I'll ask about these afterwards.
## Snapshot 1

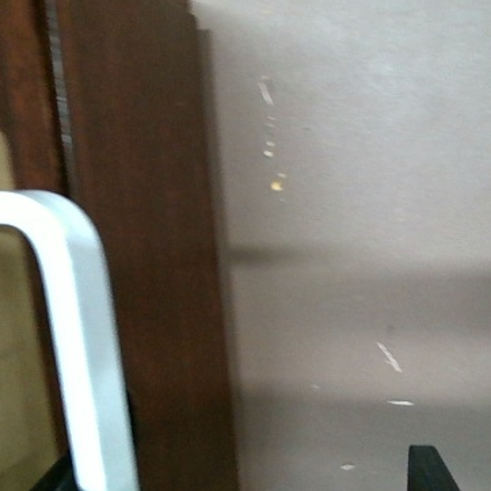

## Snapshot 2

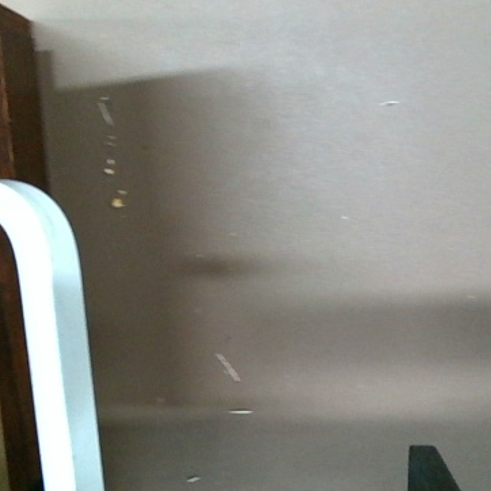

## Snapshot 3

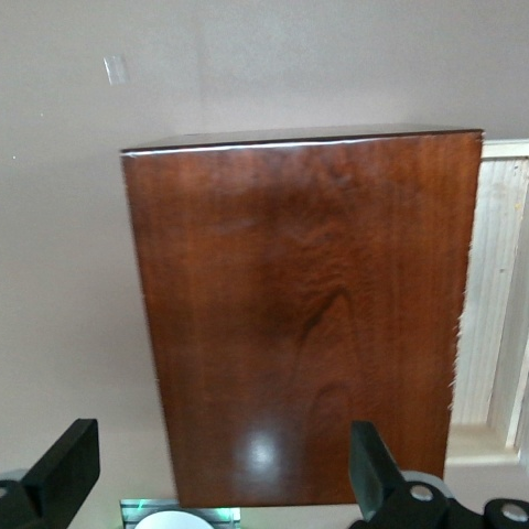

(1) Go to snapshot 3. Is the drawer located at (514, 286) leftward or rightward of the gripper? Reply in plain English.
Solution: The answer is right.
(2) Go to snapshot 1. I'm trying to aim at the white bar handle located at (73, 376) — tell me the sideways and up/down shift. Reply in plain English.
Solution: Roughly 3.8 centimeters to the left and 4.0 centimeters up.
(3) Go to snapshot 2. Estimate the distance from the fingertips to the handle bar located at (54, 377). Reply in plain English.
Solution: Close to 7.7 centimeters.
